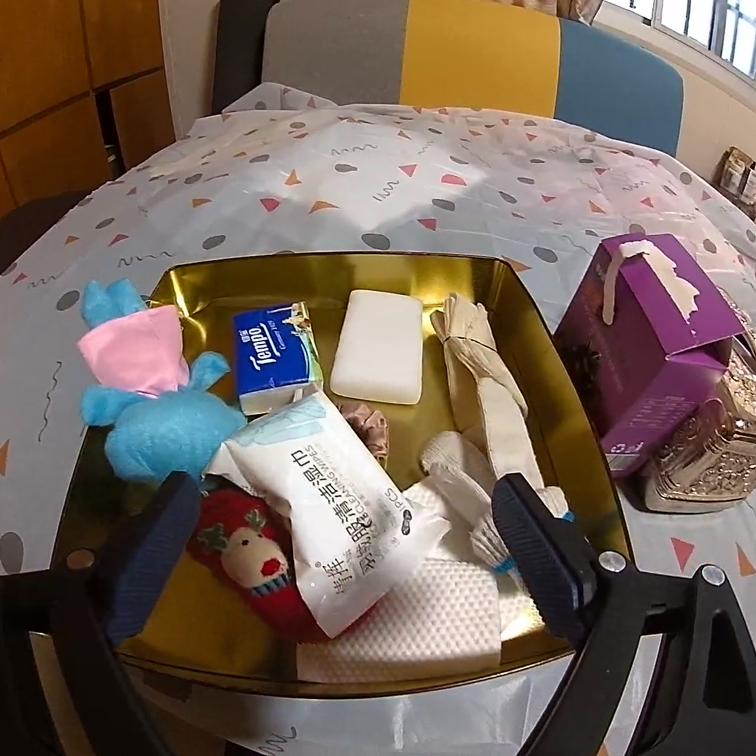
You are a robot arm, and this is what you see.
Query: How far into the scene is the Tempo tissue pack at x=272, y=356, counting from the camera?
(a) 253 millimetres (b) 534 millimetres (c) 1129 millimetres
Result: a
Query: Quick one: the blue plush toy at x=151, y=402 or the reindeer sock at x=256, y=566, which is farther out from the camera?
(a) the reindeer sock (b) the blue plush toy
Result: b
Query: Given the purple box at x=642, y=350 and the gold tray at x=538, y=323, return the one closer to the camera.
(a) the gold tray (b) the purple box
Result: b
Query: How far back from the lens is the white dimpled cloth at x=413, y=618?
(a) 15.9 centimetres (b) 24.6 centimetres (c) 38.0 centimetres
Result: a
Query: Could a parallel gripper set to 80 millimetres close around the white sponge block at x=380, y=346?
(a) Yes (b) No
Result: a
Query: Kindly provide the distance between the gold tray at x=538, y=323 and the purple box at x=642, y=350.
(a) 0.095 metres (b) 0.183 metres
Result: a
